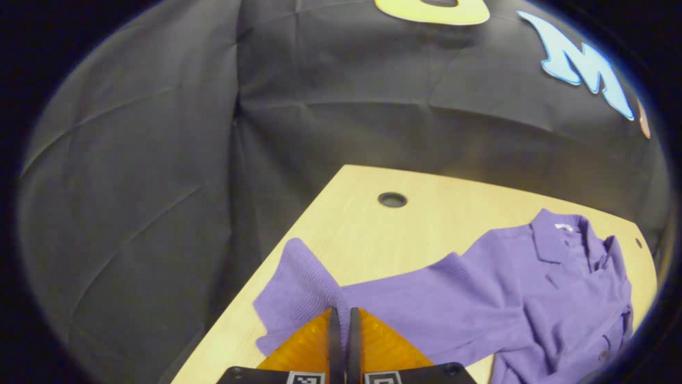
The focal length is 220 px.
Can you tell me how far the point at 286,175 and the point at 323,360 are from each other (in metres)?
0.71

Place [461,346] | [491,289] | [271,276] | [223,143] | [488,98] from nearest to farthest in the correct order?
[461,346] < [491,289] < [271,276] < [488,98] < [223,143]

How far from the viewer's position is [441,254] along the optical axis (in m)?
0.29

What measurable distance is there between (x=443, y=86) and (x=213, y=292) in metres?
1.01

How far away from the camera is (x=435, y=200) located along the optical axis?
0.42 meters

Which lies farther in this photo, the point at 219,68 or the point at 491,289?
the point at 219,68

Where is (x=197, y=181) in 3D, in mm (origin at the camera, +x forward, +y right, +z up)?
(582, -445, 51)

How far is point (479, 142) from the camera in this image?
1.461 feet

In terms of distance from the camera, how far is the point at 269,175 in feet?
2.52

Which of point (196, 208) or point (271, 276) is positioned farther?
point (196, 208)

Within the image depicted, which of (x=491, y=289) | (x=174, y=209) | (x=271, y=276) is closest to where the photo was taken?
(x=491, y=289)

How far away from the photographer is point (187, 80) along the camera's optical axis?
18.45 inches

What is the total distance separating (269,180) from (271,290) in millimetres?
629

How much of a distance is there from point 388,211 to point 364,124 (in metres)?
0.29

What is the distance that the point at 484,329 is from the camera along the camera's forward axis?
15.2 centimetres

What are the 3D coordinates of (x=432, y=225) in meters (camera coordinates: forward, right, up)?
(0.351, 0.158, -0.062)

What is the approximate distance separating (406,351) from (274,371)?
0.06m

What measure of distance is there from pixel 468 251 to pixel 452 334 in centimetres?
15.8

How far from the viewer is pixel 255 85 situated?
24.40 inches

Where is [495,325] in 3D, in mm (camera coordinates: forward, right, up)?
(153, 172, -157)

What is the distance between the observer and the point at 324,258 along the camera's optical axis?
0.966 ft

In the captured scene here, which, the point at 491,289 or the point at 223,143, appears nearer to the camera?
the point at 491,289

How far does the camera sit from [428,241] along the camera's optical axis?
31.3 cm
